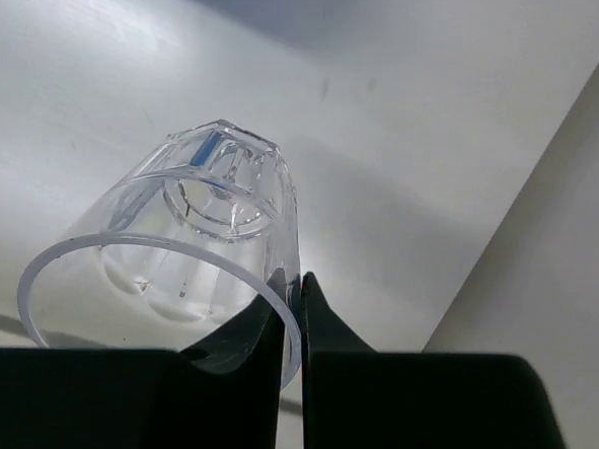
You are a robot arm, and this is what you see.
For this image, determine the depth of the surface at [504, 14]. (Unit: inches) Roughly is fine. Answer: 14 inches
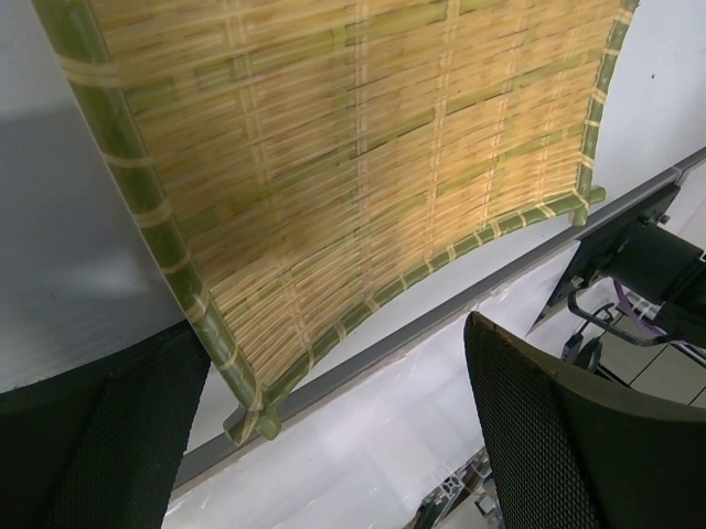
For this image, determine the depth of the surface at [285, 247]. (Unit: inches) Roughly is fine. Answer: 6 inches
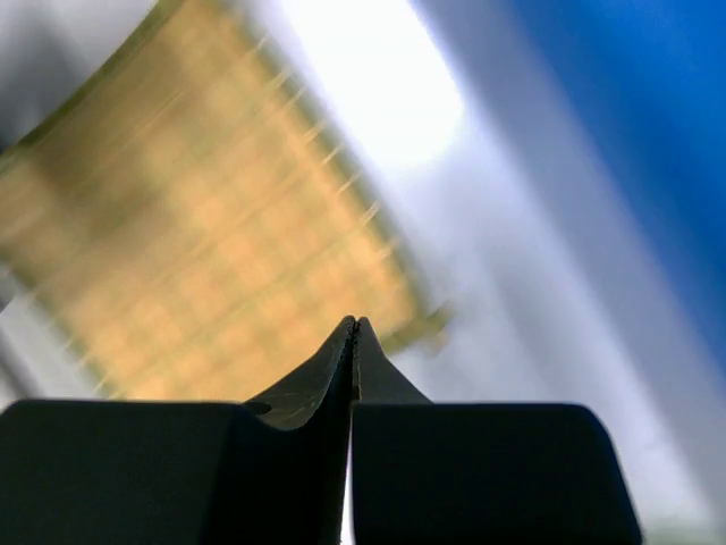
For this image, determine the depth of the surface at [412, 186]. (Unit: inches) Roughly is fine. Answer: 9 inches
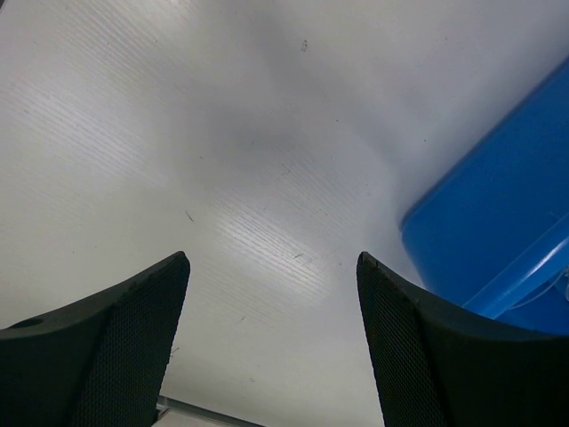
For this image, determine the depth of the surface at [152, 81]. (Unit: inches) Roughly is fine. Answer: 10 inches
